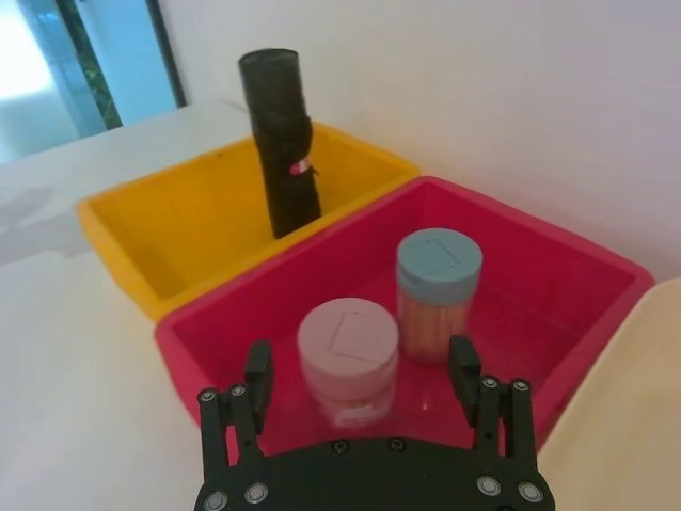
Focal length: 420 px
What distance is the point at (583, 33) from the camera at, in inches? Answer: 11.0
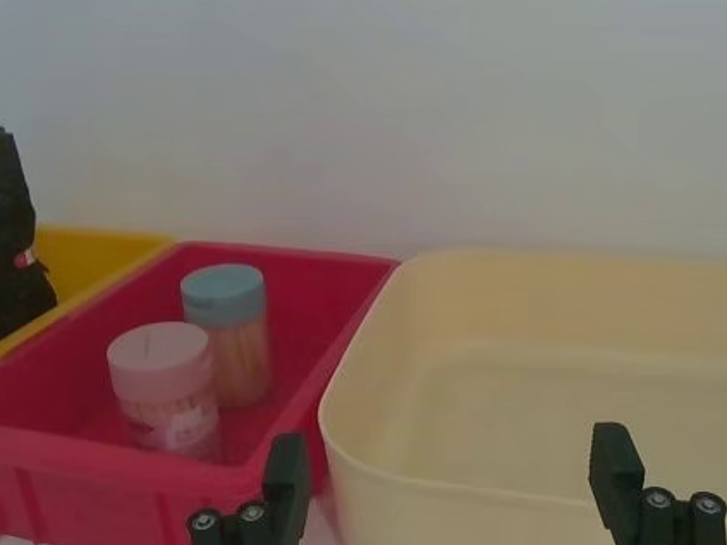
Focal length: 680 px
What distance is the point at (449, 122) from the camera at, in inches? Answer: 19.9
